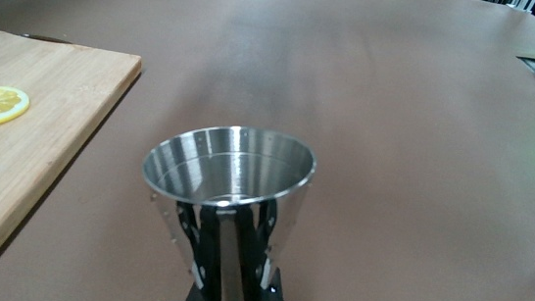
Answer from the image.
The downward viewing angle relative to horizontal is 36°.
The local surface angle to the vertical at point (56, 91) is 90°.
